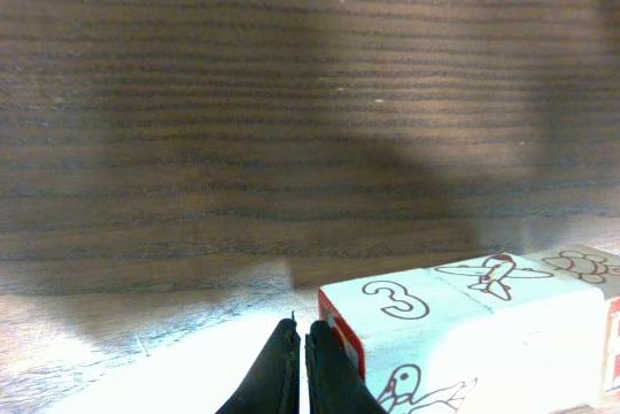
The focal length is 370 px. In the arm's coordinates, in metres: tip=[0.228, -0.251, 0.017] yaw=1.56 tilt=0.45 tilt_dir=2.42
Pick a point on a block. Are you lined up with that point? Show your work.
Block: at (469, 334)
Going straight down, the gripper lands at: (277, 302)
Error right in the picture ~ 0.031 m
Error up in the picture ~ 0.008 m, ignoring height (the point only appears below the landing spot because of the viewpoint)
Picture right, in the arm's axes = (cos(yaw), sin(yaw)) = (cos(1.56), sin(1.56)) = (0.011, 1.000)
Picture up, in the arm's axes = (-sin(yaw), cos(yaw)) = (-1.000, 0.011)
Move = error right * picture right + error up * picture up = 0.031 * (0.011, 1.000) + 0.008 * (-1.000, 0.011) = (-0.008, 0.031) m
New position = tip + move = (0.228, -0.251) + (-0.008, 0.031) = (0.220, -0.220) m
Length of the move = sqrt((-0.008)**2 + 0.031**2) = 0.032 m
Lined up (within 0.02 m)? 0.032 >= 0.02, so no
